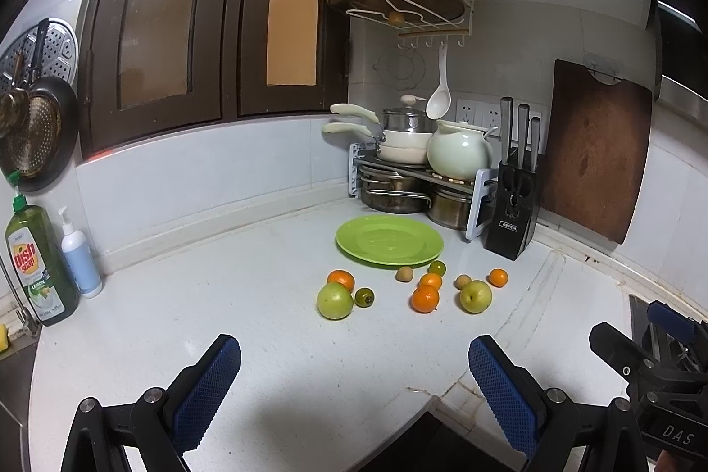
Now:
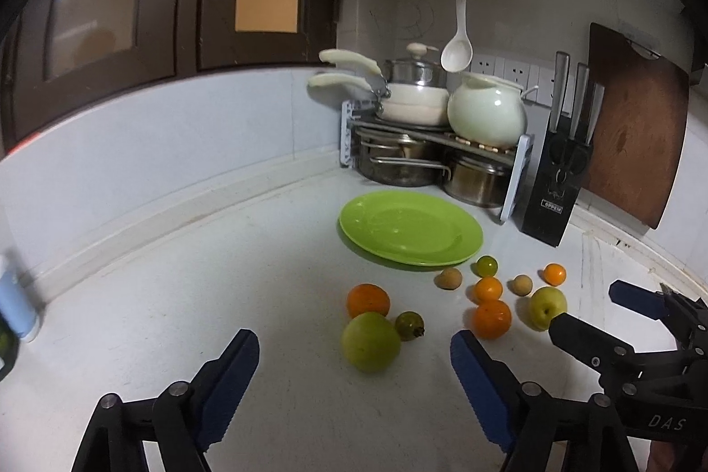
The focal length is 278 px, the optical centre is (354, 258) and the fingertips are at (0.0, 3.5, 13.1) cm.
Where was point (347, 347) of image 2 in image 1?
[319, 300]
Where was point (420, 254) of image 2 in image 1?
[390, 258]
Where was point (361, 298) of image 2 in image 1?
[336, 277]
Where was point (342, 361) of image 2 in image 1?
[318, 314]
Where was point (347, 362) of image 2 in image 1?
[318, 312]
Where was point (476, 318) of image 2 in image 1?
[414, 297]
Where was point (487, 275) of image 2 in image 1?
[433, 273]
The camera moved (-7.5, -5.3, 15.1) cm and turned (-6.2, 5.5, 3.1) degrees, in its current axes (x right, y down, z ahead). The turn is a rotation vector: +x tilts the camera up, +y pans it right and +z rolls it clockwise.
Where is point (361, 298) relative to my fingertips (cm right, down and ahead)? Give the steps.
Match in image 1: (336, 277)
Lens distortion: small
Corrected for the turn = (336, 277) rotated by (6.2, -5.5, -3.1) degrees = (309, 249)
Parallax in x = 309 - 361 = -52 px
Pixels from centre = 309 - 354 = -45 px
Depth = (focal length * move right - pixels from centre * move ahead) / parallax = (278 * (-7.5) - (-45) * 15.1) / (-52) = (-2085 - (-679.5)) / (-52) = -1405.5 / (-52) = 27.0 cm
Right of the camera = (x - centre x) * depth / focal length = (361 - 354) * 27.0 / 278 = 0.7 cm
Down from the camera = (y - centre y) * depth / focal length = (298 - 258) * 27.0 / 278 = 3.9 cm
Offset = (right, down, depth) - fingertips = (0.7, 3.9, 27.0) - (0.0, 3.5, 13.1) = (0.7, 0.4, 13.9) cm
Between the fingers? no
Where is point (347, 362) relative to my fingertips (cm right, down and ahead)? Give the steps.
Match in image 1: (318, 312)
Lens distortion: small
Corrected for the turn = (318, 312) rotated by (6.2, -5.5, -3.1) degrees = (293, 285)
Parallax in y = 285 - 362 = -77 px
Pixels from centre = 285 - 258 = 27 px
Depth = (focal length * move down - pixels from centre * move ahead) / parallax = (278 * (-5.3) - 27 * 15.1) / (-77) = (-1473.4 - 407.7) / (-77) = -1881.1 / (-77) = 24.4 cm
Right of the camera ~ -0.6 cm
Down from the camera ~ 9.6 cm
Offset = (right, down, depth) - fingertips = (-0.6, 9.6, 24.4) - (0.0, 3.5, 13.1) = (-0.6, 6.1, 11.3) cm
Between the fingers? no
